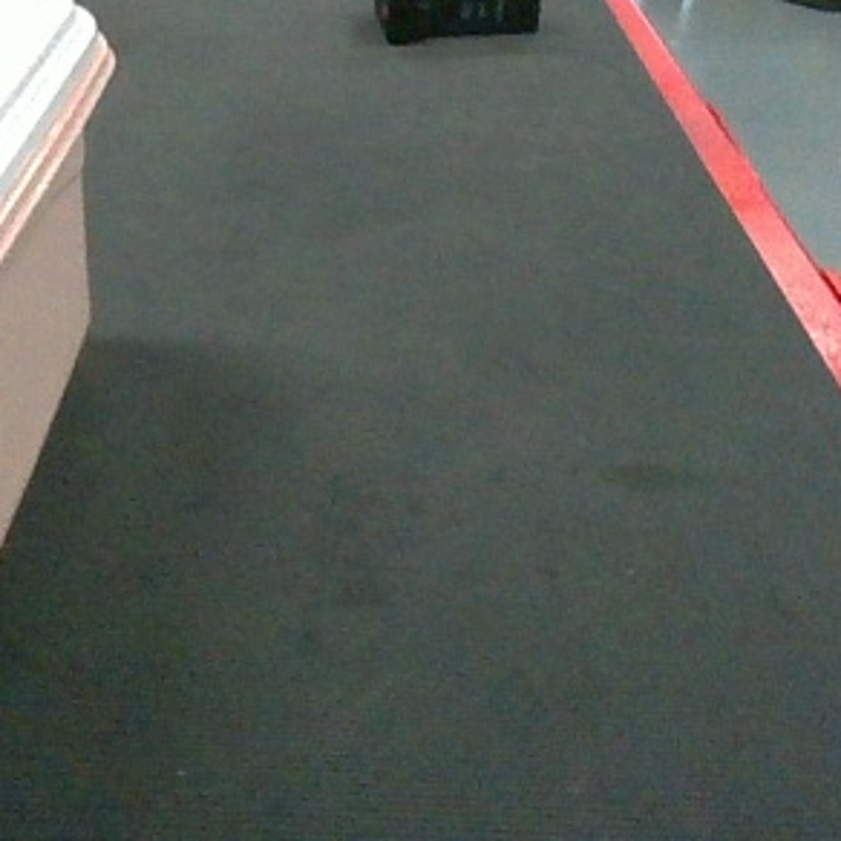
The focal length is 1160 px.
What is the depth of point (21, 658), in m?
0.39
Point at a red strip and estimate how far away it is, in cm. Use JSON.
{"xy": [833, 332], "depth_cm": 57.2}
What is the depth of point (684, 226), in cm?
68.5
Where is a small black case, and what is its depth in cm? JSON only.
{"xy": [453, 7], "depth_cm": 99.8}
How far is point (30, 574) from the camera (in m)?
0.42
